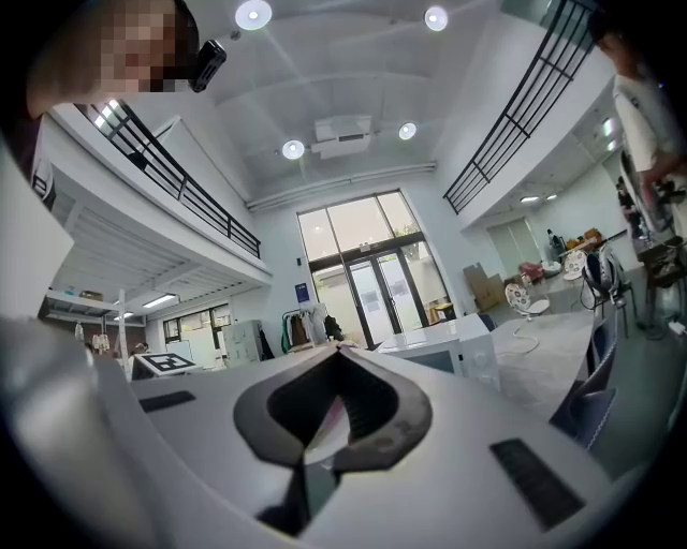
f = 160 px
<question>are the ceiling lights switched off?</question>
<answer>no, they're on</answer>
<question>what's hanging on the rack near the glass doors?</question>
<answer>clothes</answer>
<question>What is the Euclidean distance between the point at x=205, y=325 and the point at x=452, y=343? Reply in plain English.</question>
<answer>Around 18.4 feet.</answer>
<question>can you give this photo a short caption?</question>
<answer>fisheye view of a bright, high-ceilinged workspace</answer>
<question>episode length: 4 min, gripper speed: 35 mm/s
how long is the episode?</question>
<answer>4 min</answer>
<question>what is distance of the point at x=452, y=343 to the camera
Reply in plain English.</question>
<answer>Around 1.5 feet.</answer>
